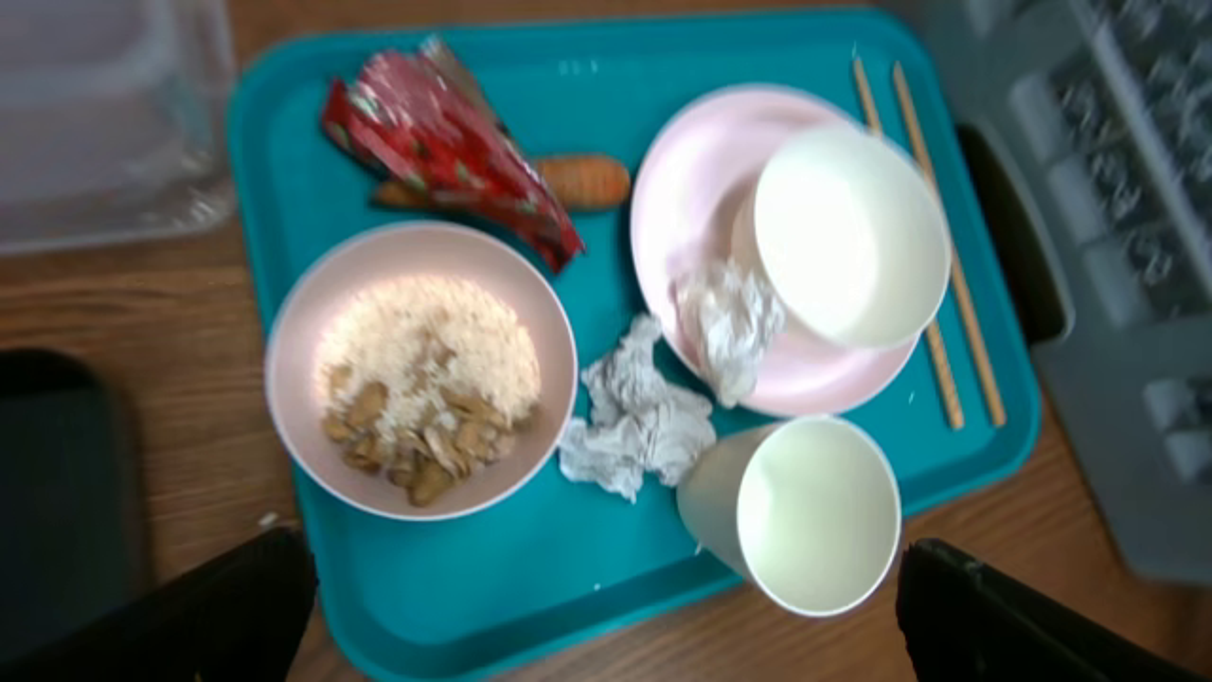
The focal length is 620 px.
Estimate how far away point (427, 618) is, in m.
0.273
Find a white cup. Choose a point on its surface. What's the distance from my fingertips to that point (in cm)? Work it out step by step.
Where the fingertips would meet: pixel (601, 560), depth ≈ 9.5 cm
White cup: pixel (788, 495), depth ≈ 30.0 cm
Forward = object depth - fingertip depth = 30.0 - 9.5 = 20.5 cm
Right of the fingertips ≈ 8.9 cm
Down from the fingertips ≈ 4.1 cm
Straight-line distance = sqrt(forward^2 + right^2 + down^2) = sqrt(20.5^2 + 8.9^2 + 4.1^2) = 22.7 cm
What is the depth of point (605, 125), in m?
0.338
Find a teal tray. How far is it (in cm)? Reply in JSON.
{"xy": [457, 597], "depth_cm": 27.8}
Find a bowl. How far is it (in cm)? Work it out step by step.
Position in the image: (427, 247)
Edge pixels: (266, 371), (576, 371)
Apparent span = 576 - 266 = 310 px
True span ≈ 12.0 cm
Distance = focal length * true span / apparent span = 620 * 12.0 / 310 = 24.0 cm
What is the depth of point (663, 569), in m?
0.305
